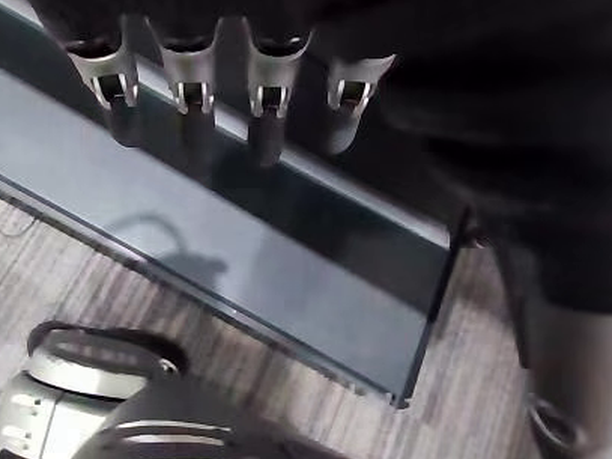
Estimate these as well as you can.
Give me the depth of the dark shelf board at pixel (251, 250).
19.2 inches
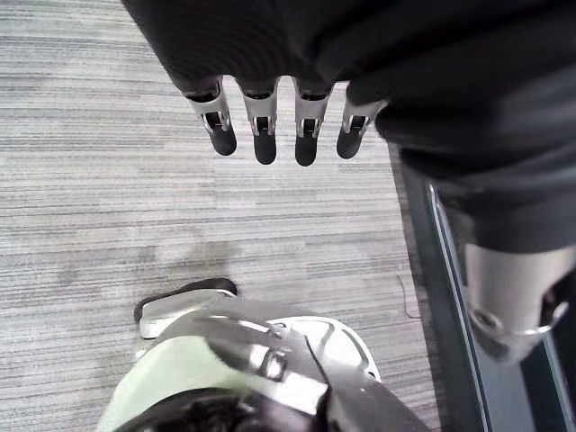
Give me the depth of the floor at pixel (91, 180).
21.9 inches
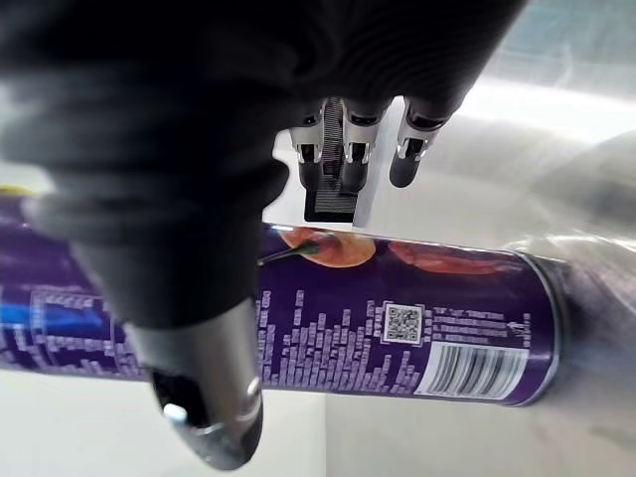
Give me the depth of the can at pixel (397, 333).
4.7 inches
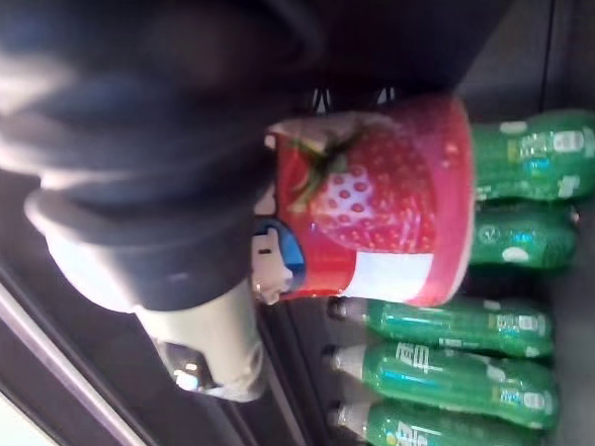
Give me the depth of the surface at (193, 203).
2.5 inches
